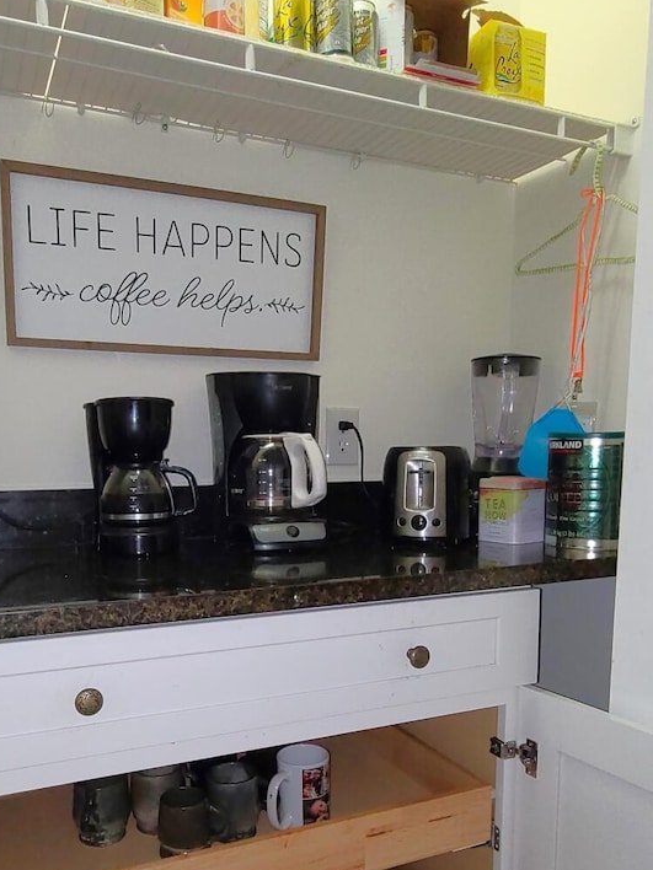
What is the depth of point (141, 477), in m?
1.198
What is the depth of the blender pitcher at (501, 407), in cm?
168.5
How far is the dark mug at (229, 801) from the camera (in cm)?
113.2
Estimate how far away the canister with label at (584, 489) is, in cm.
121.6
